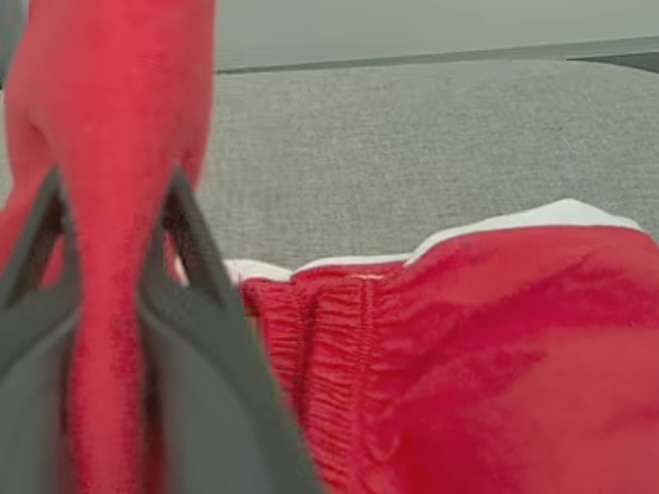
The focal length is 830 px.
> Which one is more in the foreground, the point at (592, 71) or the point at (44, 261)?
point at (44, 261)
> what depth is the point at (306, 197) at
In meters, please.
0.352
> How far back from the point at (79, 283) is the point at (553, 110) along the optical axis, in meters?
0.324
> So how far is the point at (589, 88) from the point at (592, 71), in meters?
0.015
